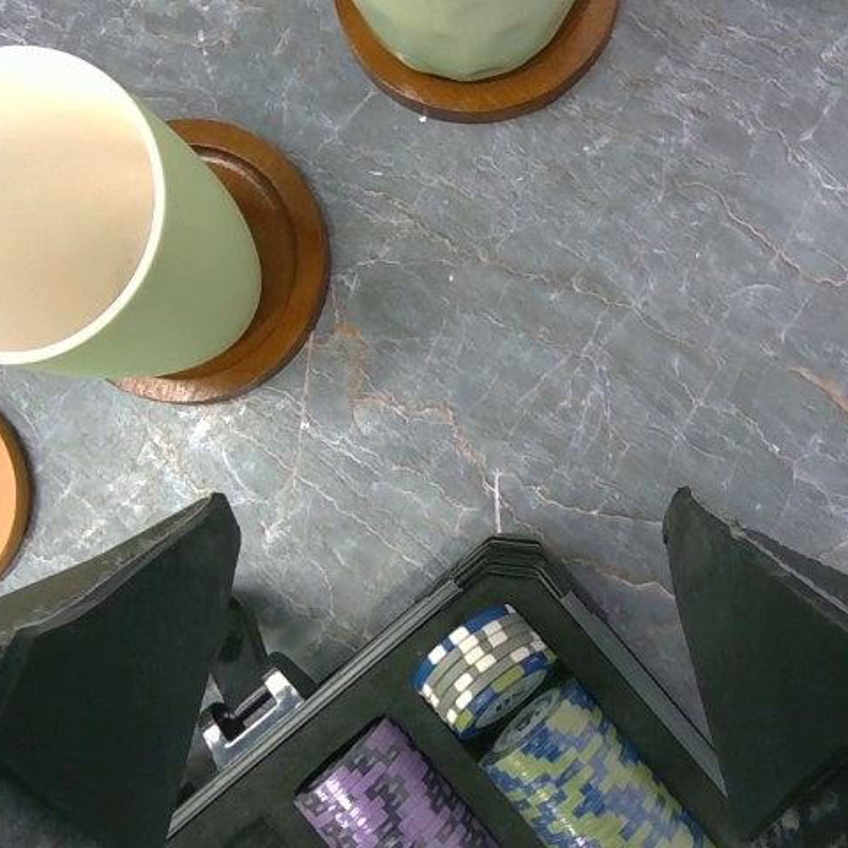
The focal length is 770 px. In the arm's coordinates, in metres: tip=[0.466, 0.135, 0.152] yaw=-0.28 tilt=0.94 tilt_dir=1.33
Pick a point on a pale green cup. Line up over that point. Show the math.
Pale green cup: pixel (57, 239)
Spot straight below the gripper: (475, 491)
Error right in the picture: about -0.137 m
Error up in the picture: about 0.085 m
Picture right, in the arm's axes = (cos(yaw), sin(yaw)) = (cos(-0.28), sin(-0.28)) = (0.961, -0.276)
Picture up, in the arm's axes = (-sin(yaw), cos(yaw)) = (0.276, 0.961)
Move = error right * picture right + error up * picture up = -0.137 * (0.961, -0.276) + 0.085 * (0.276, 0.961) = (-0.108, 0.119) m
New position = tip + move = (0.466, 0.135) + (-0.108, 0.119) = (0.358, 0.254) m
Length of the move = sqrt((-0.108)^2 + 0.119^2) = 0.161 m
Already lined up (within 0.02 m)? 0.161 >= 0.02, so no
